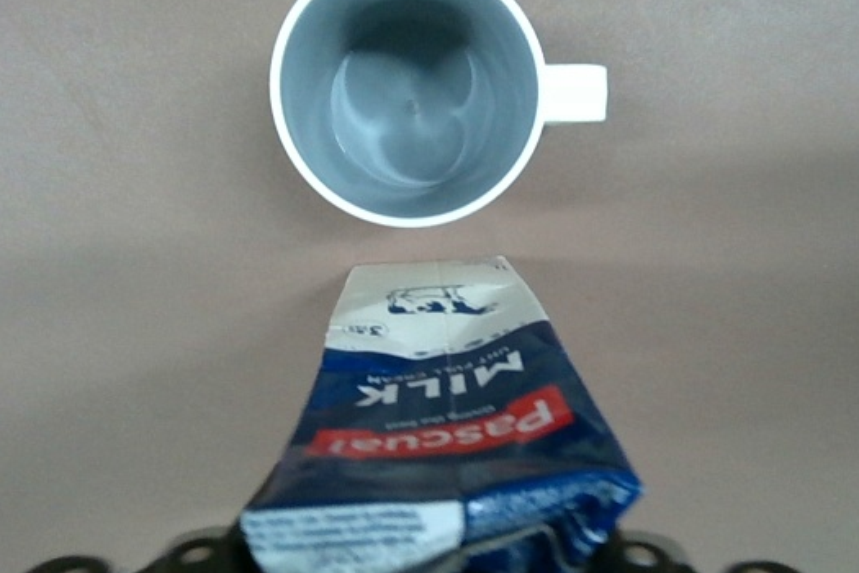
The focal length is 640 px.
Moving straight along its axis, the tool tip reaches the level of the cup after 121 mm.
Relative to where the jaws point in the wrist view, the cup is 133 mm up.
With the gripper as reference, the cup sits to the left.
